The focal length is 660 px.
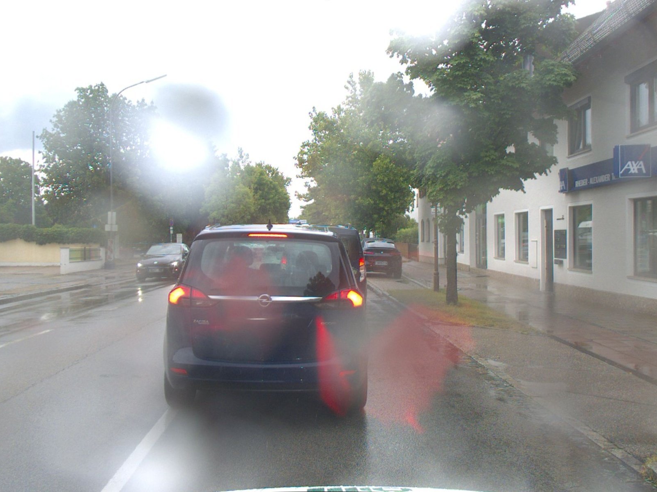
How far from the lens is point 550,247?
1993 centimetres

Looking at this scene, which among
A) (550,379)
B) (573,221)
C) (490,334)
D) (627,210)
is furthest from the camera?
(573,221)

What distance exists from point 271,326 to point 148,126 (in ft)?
131

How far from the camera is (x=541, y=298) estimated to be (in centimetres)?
1788

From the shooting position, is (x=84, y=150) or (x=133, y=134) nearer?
(x=84, y=150)

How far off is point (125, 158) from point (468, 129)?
1190 inches

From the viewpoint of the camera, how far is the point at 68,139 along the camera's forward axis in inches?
1609

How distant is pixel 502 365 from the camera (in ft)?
27.3

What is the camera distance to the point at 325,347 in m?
5.35

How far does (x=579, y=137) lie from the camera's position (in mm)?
17678

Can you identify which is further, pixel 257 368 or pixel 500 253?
pixel 500 253

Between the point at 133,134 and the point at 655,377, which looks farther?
the point at 133,134

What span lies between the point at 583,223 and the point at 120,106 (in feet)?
106

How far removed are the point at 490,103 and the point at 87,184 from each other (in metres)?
32.1

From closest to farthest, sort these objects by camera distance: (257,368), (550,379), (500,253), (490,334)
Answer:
(257,368) → (550,379) → (490,334) → (500,253)

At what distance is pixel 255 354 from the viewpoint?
17.2 ft

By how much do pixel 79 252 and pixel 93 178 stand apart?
6.89 metres

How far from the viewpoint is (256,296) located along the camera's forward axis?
526 cm

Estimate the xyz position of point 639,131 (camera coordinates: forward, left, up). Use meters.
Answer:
(13.64, -6.40, 2.24)

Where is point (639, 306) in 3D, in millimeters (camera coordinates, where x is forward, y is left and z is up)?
(13853, -6465, -1208)

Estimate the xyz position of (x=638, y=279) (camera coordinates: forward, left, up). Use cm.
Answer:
(1391, -649, -67)

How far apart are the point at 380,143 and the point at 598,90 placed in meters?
24.0

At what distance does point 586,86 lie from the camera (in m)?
16.5
